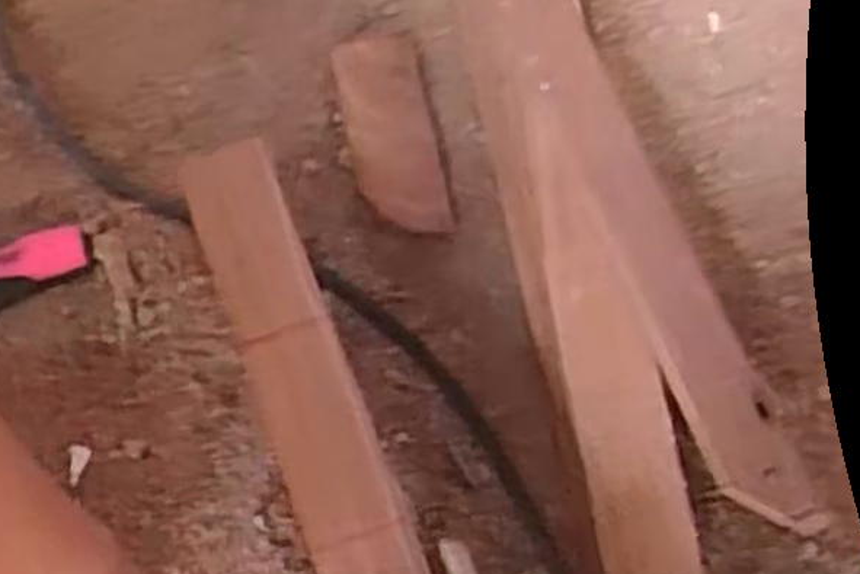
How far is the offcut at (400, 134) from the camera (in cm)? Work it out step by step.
Edges: (369, 33), (413, 235)
Real span ~ 8.9 cm
Span in pixels = sqrt((413 - 369)**2 + (235 - 33)**2) = 207 px
Focal length ~ 1130 px
Distance = focal length * real span / span in pixels = 1130 * 8.9 / 207 = 48.6 cm
